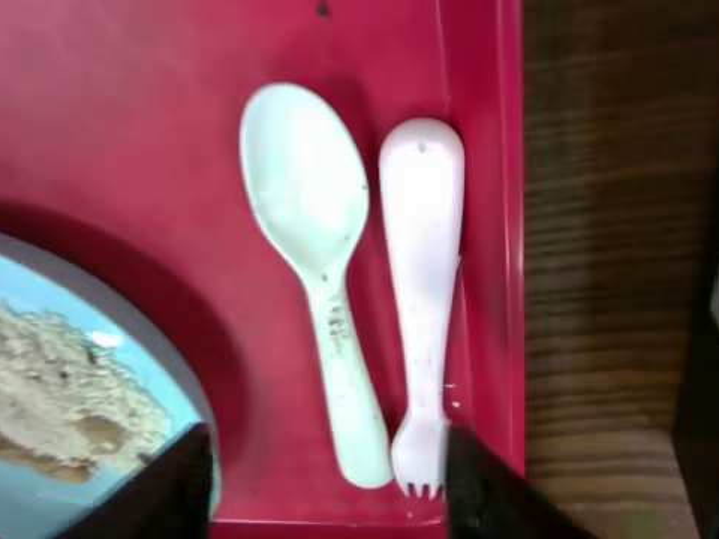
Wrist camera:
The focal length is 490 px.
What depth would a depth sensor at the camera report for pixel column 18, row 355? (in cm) about 18.0 centimetres
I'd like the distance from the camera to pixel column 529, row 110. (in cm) about 12.8 centimetres
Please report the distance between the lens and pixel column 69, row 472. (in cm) about 21.1 centimetres
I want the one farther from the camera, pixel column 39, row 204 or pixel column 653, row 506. pixel column 653, row 506
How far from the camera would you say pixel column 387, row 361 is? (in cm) about 17.6 centimetres
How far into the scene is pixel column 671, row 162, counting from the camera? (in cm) about 13.2 centimetres
